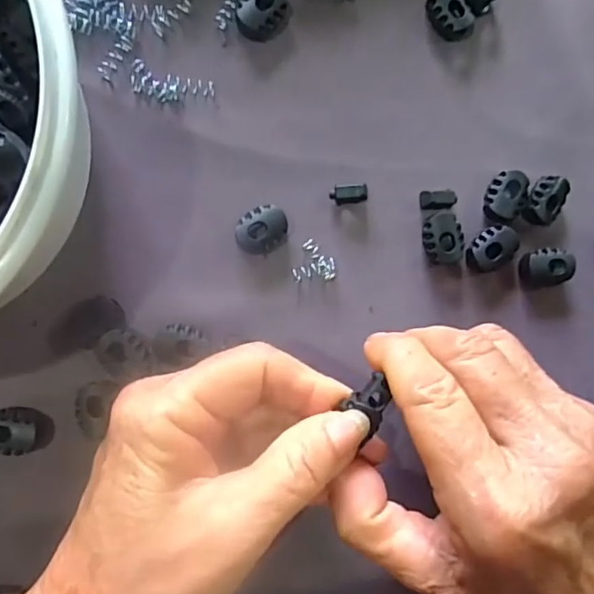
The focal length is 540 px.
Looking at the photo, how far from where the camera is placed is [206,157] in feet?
0.738

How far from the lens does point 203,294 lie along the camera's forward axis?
22.5cm

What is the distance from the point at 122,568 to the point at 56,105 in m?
0.129

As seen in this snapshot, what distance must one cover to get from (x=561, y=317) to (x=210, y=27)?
19.9cm

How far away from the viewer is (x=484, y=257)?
0.756ft

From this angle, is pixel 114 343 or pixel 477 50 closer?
pixel 114 343

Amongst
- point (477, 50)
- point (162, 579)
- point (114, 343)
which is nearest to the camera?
point (162, 579)

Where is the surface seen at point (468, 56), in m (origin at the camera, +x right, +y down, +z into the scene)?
(0.076, -0.107, 0.239)

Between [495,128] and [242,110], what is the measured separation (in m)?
0.113

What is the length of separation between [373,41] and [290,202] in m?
0.079

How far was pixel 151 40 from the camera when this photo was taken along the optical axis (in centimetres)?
22.2

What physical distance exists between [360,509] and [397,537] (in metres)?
0.015

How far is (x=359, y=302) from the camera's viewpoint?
235 mm

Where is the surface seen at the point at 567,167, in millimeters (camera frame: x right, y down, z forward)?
(124, -59, 245)

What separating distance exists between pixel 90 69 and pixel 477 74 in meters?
0.165

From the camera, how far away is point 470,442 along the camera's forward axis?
16.0 cm

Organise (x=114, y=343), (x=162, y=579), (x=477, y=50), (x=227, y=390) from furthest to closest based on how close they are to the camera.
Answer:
(x=477, y=50) → (x=114, y=343) → (x=227, y=390) → (x=162, y=579)

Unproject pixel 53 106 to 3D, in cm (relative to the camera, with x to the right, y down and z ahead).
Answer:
(-6.6, -5.2, 14.8)

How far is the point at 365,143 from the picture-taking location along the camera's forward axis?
0.232 metres

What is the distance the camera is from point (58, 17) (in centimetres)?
14.9

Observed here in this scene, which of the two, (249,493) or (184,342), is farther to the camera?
(184,342)

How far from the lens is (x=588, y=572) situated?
0.520 ft

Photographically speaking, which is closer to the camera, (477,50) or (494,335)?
(494,335)
